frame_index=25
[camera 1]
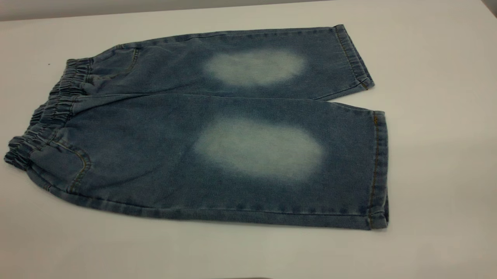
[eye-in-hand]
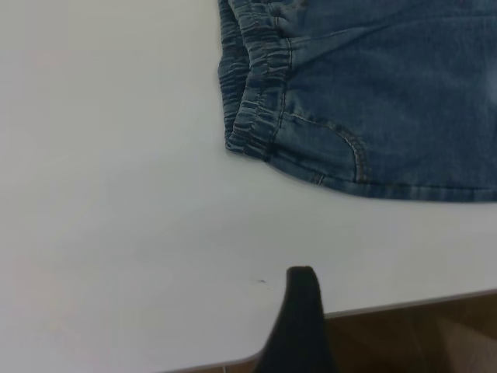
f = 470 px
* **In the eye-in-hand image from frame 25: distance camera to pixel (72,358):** 38.2 centimeters
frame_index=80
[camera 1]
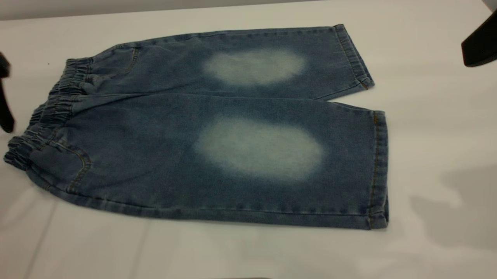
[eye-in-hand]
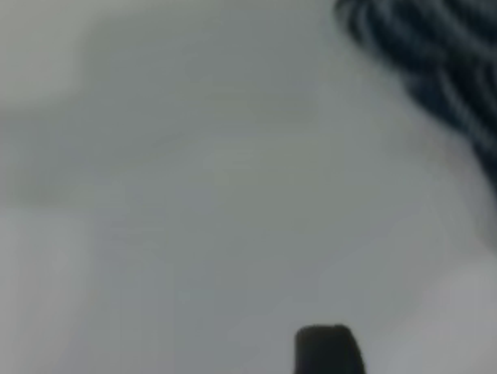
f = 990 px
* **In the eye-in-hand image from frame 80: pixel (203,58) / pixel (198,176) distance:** 3.2 centimeters
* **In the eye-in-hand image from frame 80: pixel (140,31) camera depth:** 26.4 centimeters
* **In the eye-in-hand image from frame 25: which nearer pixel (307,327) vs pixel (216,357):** pixel (307,327)
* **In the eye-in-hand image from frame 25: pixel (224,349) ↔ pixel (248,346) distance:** 1.9 centimeters
